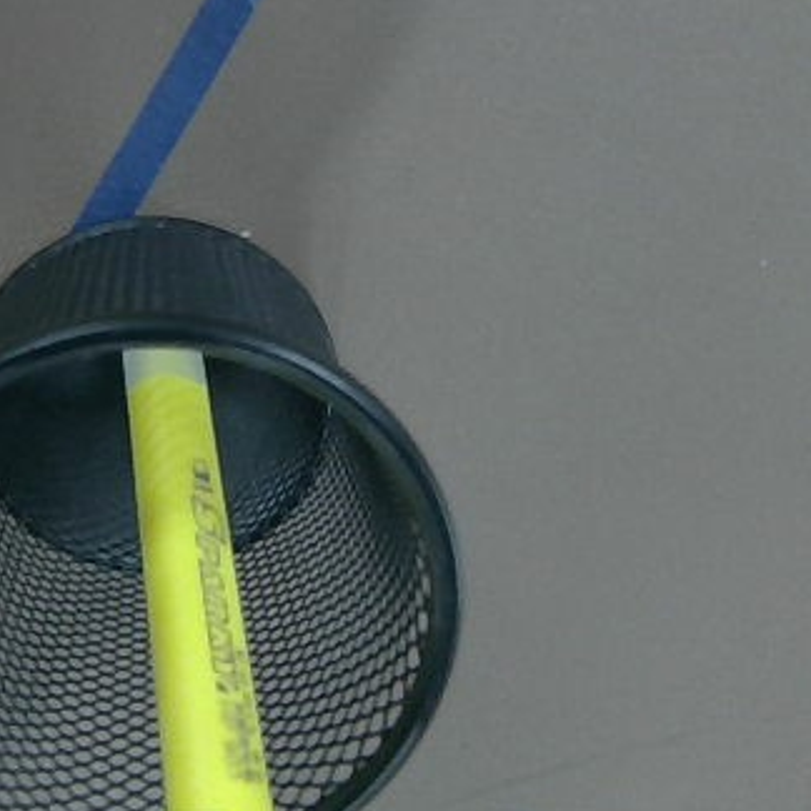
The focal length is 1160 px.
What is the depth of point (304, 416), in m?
0.260
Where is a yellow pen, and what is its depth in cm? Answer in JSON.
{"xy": [191, 632], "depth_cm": 17.6}
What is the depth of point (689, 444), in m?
0.273
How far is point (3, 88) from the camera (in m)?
0.242
